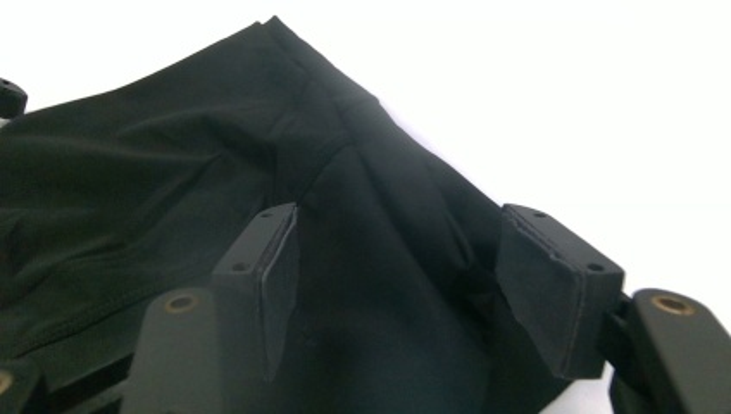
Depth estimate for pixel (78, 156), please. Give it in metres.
Approximately 0.191 m
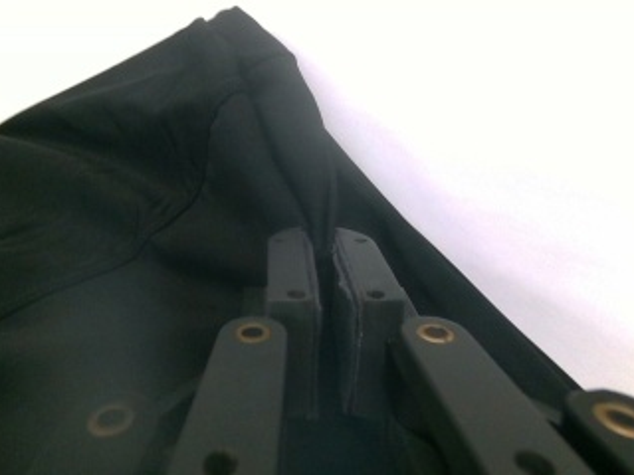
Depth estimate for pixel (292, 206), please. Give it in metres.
Approximately 0.156 m
